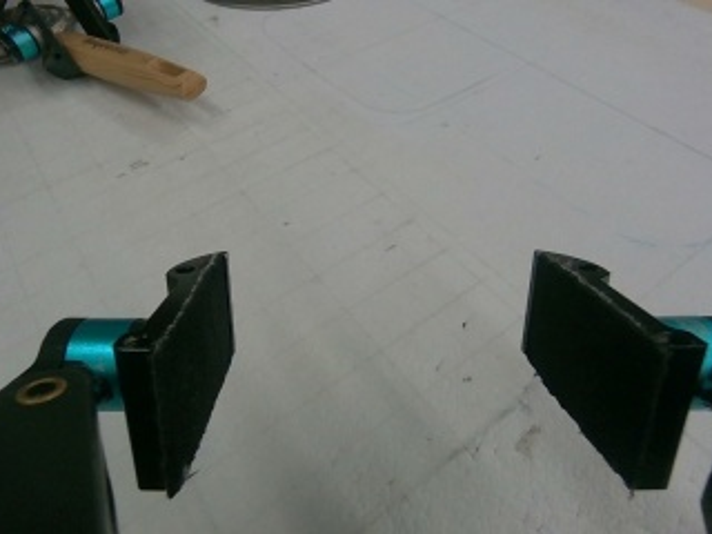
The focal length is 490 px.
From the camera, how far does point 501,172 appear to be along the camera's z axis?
22.0 cm

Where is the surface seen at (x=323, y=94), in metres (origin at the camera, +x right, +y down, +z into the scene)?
(-0.018, -0.092, 0.258)

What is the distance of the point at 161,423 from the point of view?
2.67 inches

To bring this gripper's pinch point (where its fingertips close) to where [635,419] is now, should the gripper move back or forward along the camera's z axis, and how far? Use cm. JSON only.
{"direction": "back", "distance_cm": 3.8}

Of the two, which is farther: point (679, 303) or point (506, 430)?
point (679, 303)

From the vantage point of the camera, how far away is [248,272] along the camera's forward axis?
0.609 ft

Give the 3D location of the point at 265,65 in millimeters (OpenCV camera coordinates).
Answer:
(-52, -117, 276)

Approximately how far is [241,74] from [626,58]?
0.217 metres

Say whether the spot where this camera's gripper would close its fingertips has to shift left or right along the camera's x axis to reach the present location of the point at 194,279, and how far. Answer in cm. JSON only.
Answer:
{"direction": "left", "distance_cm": 3.2}

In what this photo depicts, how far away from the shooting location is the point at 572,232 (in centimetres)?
19.9

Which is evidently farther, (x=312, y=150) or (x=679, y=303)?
(x=312, y=150)

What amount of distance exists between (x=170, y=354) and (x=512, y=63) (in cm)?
26.8

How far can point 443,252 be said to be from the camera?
19.2 centimetres

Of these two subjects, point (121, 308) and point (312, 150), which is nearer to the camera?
point (121, 308)

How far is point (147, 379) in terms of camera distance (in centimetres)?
6.6

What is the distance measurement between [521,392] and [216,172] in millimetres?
157

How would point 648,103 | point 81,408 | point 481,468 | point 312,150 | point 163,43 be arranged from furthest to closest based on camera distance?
point 163,43 → point 648,103 → point 312,150 → point 481,468 → point 81,408

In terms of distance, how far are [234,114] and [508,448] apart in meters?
0.199

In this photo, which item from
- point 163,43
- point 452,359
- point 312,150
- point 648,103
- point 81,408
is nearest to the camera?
point 81,408

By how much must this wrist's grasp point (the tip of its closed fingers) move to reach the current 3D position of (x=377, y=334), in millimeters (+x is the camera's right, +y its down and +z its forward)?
(5, 17, 57)

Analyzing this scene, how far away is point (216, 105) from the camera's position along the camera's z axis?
253 mm

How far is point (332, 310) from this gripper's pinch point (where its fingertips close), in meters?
0.064

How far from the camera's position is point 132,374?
0.067 m

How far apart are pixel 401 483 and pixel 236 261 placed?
10.1 centimetres

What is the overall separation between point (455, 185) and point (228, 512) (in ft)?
0.507

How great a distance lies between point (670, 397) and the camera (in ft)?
0.232

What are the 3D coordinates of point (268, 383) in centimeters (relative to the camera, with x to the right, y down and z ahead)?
(-2.9, 3.8, 15.8)
